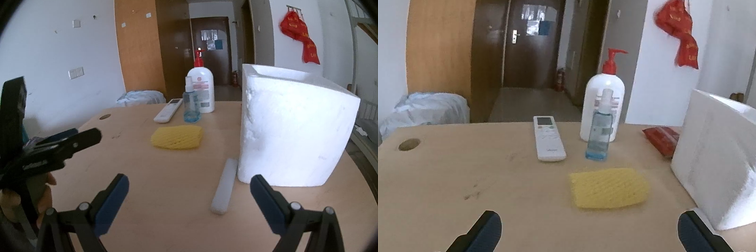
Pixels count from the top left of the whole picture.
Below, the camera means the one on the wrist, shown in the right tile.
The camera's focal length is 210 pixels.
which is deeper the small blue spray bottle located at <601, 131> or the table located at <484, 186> small blue spray bottle
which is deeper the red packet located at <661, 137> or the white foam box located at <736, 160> red packet
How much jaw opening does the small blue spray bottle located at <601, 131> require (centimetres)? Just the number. 3.7
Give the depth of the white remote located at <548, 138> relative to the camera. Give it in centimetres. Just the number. 39.9
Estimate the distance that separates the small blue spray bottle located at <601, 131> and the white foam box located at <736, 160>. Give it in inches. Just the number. 8.9
